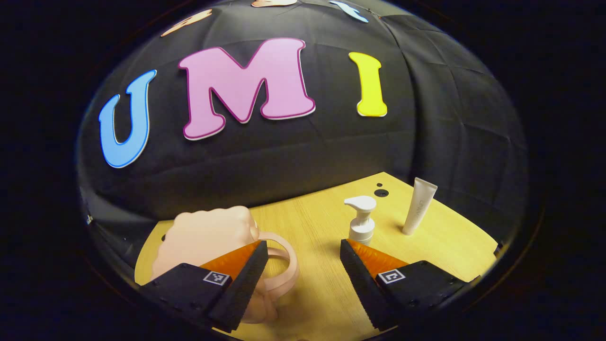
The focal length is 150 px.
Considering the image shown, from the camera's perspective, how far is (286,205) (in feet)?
1.76

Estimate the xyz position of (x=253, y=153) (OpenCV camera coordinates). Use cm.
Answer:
(-14.8, -6.5, 40.6)

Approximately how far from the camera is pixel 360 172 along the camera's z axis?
614 millimetres

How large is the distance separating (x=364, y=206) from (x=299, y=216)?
0.979ft

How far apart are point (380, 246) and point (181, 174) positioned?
23.64 inches

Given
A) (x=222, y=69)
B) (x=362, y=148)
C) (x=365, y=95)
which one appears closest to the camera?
(x=222, y=69)

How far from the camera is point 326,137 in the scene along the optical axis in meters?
0.46

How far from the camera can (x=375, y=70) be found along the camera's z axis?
0.39 meters

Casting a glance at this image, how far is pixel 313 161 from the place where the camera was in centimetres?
49.9

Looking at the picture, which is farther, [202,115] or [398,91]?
[398,91]

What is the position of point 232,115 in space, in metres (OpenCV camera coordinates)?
(-0.185, -0.166, 0.327)

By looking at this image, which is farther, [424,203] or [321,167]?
[321,167]

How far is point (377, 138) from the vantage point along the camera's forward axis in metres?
0.54

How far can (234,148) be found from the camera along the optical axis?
1.233 ft

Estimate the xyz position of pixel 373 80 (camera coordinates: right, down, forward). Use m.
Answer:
(0.238, -0.375, 0.404)

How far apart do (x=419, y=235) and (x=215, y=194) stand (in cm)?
64.3

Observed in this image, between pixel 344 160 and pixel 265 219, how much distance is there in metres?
0.36

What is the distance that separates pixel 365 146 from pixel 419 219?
1.190ft

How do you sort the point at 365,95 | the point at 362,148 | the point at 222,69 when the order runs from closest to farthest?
the point at 222,69 < the point at 365,95 < the point at 362,148

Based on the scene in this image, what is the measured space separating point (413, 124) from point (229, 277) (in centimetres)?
83.4

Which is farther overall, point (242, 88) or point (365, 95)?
point (365, 95)

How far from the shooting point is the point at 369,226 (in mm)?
236

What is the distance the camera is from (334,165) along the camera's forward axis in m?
0.54
